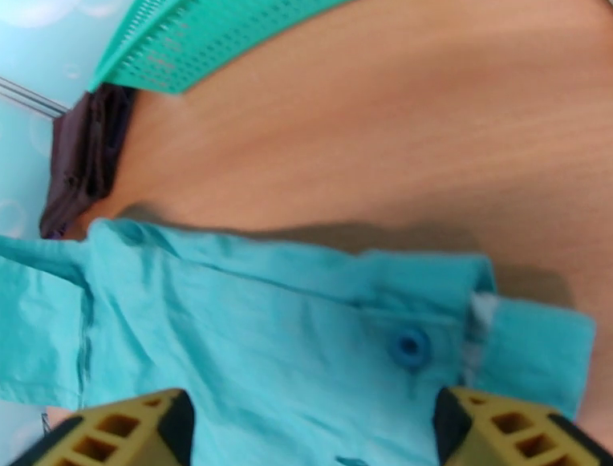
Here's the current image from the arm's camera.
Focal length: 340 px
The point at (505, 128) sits 5.7 in from the camera.
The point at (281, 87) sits 9.6 in from the camera.
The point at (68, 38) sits 16.7 in from the camera.
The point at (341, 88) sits 8.3 in from the camera.
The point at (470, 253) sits 5.7 in from the camera.
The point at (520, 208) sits 5.3 in from the camera.
